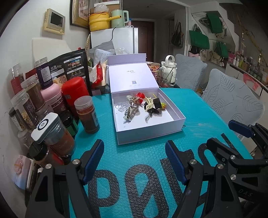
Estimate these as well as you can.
- Farther one, the silver clip located at [131, 113] or pixel [133, 24]?
- Pixel [133, 24].
- how far is it the black cube located at [157, 102] to the white box located at [150, 132]
- 13.0cm.
- Please give distance of pixel [144, 30] from the silver clip located at [131, 113].
- 396.2cm.
- What distance separates the black cube located at [157, 102] from the camera?
- 37.6cm.
- Estimate the camera's range to the red canister located at [75, 95].
- 33.4cm.
- Work out which of the black clip located at [153, 111] and the white box located at [150, 132] is closer to the camera.
- The white box.
- which is deeper pixel [171, 29] or pixel [181, 109]
- Pixel [171, 29].
- Which is closer: pixel [122, 82], pixel [144, 30]?
- Pixel [122, 82].
